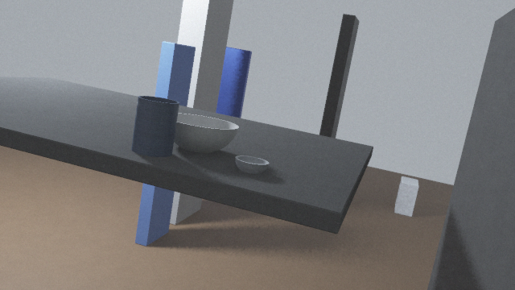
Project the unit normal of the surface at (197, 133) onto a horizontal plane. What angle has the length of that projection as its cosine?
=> 17 degrees.
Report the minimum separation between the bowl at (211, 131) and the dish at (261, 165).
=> 2.1 in.
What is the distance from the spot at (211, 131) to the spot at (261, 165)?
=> 4.4 in.
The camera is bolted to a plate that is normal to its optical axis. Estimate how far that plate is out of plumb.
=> 10 degrees.
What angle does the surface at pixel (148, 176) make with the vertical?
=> 0 degrees.
